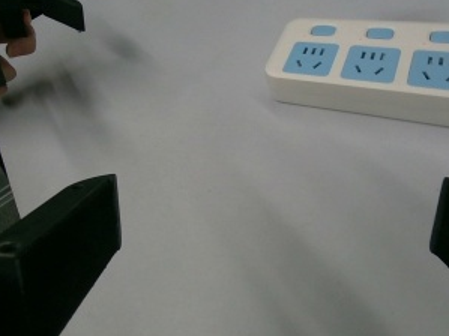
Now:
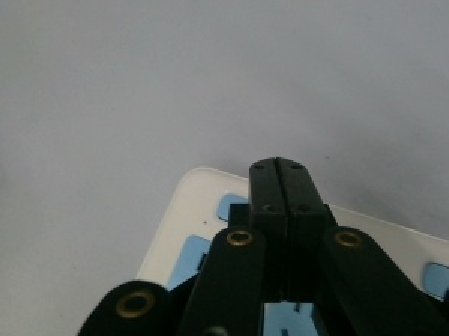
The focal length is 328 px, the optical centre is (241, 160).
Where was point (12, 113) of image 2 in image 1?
[157, 35]
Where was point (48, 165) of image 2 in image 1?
[187, 54]
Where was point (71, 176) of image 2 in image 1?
[204, 56]
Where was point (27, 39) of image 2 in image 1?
[160, 1]
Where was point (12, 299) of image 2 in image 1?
[175, 114]
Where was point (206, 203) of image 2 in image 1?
[303, 30]
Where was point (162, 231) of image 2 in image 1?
[279, 44]
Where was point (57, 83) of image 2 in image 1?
[186, 17]
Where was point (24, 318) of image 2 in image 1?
[185, 120]
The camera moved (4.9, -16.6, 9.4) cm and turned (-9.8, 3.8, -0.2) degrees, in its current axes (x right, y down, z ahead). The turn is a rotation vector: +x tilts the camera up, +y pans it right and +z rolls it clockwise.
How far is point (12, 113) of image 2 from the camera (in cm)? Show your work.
Same point in image 1: (157, 35)
Lens distortion: small
With the camera's turn undone = (157, 35) rotated by (9.8, -3.8, 0.2) degrees = (125, -38)
Disparity in y = -38 - 113 = -151 px
Pixels from centre = -38 - 160 = -198 px
Depth = (focal length · move down - pixels from centre · move ahead) / disparity = (328 · (-16.6) - (-198) · 9.4) / (-151) = (-5444.8 - (-1861.2)) / (-151) = -3583.6 / (-151) = 23.7 cm
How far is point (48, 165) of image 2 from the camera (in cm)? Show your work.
Same point in image 1: (187, 54)
Lens distortion: small
With the camera's turn undone = (187, 54) rotated by (9.8, -3.8, 0.2) degrees = (160, -15)
Disparity in y = -15 - 165 = -180 px
Pixels from centre = -15 - 160 = -175 px
Depth = (focal length · move down - pixels from centre · move ahead) / disparity = (328 · (-16.6) - (-175) · 9.4) / (-180) = (-5444.8 - (-1645)) / (-180) = -3799.8 / (-180) = 21.1 cm
